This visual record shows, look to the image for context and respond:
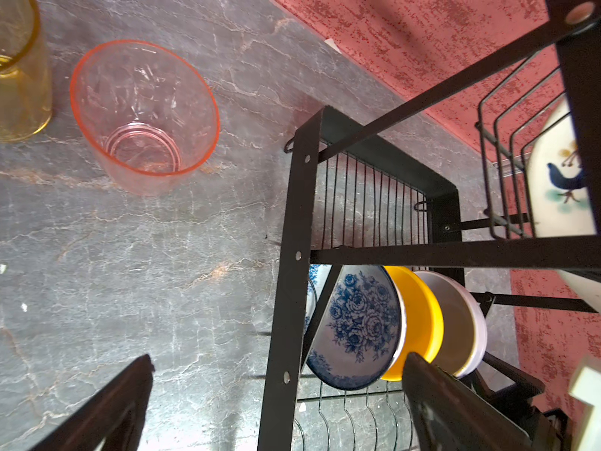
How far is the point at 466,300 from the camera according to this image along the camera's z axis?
27.8 cm

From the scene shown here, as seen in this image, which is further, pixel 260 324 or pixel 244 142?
pixel 244 142

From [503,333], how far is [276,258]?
1.915ft

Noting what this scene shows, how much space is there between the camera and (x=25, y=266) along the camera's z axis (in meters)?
0.17

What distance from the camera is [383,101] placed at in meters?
0.47

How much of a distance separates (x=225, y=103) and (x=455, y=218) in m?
0.36

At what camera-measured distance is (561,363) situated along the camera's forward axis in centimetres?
62.1

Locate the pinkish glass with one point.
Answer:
(146, 117)

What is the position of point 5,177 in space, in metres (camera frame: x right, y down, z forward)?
(-0.216, -0.033, 0.166)

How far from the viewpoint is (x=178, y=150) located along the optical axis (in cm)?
23.8

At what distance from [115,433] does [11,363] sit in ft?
0.54

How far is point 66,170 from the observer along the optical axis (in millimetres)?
187

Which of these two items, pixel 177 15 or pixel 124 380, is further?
pixel 177 15

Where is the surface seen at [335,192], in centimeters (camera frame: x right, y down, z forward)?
(4.5, -4.1, 34.8)

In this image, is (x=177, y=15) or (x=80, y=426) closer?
(x=80, y=426)

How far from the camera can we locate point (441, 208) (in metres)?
0.43

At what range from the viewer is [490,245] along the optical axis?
0.416 feet

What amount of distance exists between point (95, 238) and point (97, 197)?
33 mm
